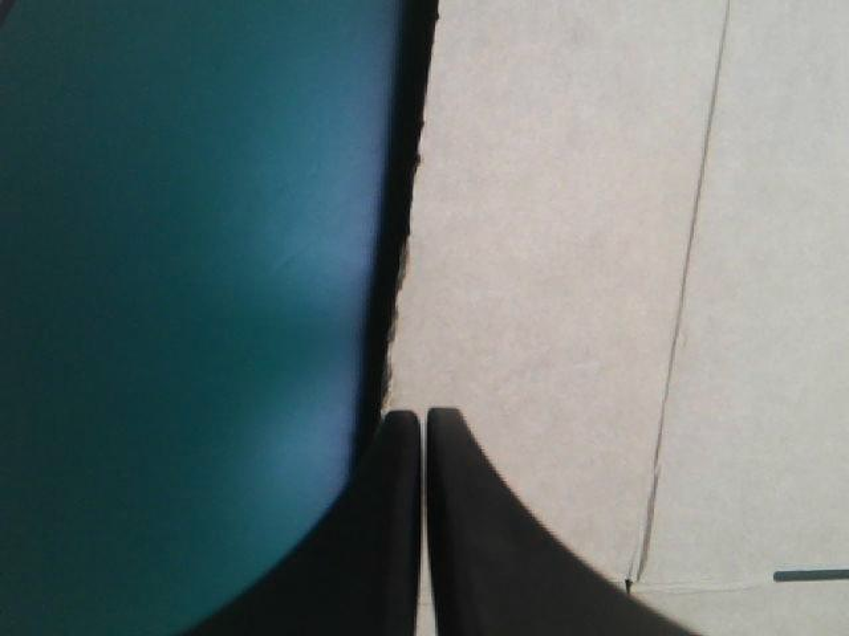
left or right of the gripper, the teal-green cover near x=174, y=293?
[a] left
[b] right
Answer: a
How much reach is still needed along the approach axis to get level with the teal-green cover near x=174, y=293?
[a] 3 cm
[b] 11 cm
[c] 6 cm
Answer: c
